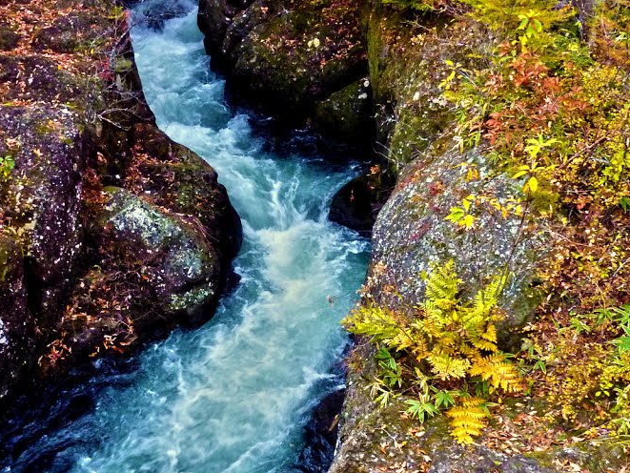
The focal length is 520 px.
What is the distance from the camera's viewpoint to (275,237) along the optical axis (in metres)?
11.8

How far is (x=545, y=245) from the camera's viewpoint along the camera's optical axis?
21.0ft

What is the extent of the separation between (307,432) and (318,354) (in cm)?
159

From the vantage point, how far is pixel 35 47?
404 inches

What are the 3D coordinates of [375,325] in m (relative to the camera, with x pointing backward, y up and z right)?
(-6.18, -1.07, 0.71)

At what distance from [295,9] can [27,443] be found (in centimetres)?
1170

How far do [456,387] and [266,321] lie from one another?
485cm

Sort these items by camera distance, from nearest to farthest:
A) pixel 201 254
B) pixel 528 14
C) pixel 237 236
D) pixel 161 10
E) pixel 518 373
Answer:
1. pixel 518 373
2. pixel 528 14
3. pixel 201 254
4. pixel 237 236
5. pixel 161 10

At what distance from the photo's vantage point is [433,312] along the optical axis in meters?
6.10

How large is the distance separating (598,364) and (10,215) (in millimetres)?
8171

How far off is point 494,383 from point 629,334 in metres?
1.46

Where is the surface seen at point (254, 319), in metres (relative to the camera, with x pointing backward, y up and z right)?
(-10.06, -1.65, -1.22)

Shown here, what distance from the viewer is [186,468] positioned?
774cm

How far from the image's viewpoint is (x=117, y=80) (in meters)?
10.5

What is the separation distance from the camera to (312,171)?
43.5 feet

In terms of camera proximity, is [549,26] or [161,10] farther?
[161,10]

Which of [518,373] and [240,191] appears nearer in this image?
[518,373]

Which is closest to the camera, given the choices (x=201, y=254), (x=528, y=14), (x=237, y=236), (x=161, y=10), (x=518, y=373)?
(x=518, y=373)

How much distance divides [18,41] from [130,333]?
6368mm

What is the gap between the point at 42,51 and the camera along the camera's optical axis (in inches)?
404

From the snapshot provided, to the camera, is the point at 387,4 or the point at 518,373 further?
the point at 387,4

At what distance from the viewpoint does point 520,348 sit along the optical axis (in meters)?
6.10

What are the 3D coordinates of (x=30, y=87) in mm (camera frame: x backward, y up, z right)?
(-9398, 2780, -5312)
